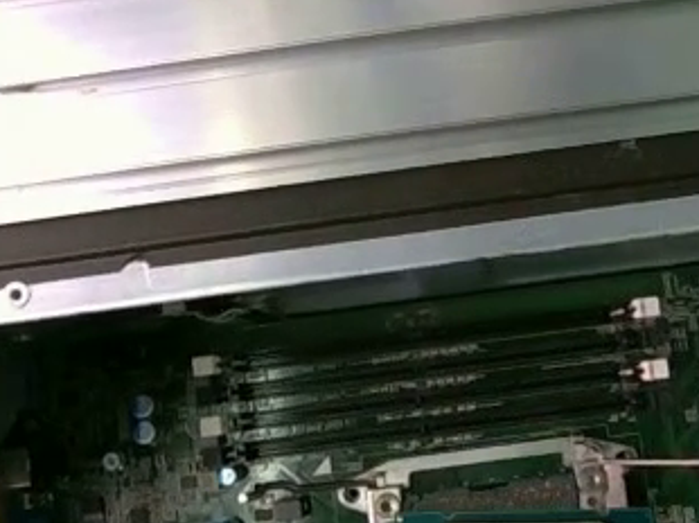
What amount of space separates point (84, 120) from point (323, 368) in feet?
0.47

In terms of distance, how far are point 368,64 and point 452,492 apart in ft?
0.55

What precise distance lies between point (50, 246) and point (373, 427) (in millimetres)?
159

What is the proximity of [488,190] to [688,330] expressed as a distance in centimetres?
16.6

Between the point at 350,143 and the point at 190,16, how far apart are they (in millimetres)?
83

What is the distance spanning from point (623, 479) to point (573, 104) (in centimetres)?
14.2

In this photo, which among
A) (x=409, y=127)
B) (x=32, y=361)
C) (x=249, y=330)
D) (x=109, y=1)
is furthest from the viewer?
(x=109, y=1)

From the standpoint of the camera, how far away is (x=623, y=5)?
1.113 feet

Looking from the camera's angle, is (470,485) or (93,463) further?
(93,463)

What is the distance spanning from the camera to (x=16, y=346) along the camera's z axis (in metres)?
0.28

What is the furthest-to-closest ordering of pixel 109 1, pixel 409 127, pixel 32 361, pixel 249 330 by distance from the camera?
1. pixel 109 1
2. pixel 409 127
3. pixel 249 330
4. pixel 32 361

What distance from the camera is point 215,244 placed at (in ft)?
0.56

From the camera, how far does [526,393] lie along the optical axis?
0.30m

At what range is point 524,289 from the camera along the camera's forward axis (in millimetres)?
306

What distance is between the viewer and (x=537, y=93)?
0.34m

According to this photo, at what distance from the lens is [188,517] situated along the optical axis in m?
0.32

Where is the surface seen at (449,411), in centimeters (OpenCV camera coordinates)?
(3.5, 5.2, 30.5)

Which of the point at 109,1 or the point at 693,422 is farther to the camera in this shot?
the point at 109,1

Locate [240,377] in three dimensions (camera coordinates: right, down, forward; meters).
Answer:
(-0.037, 0.040, 0.315)

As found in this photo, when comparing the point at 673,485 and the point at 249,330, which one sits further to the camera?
the point at 249,330

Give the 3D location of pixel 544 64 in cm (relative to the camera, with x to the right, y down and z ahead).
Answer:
(7.6, -7.6, 34.1)

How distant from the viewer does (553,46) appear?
34.2 cm

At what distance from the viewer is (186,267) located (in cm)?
17.1
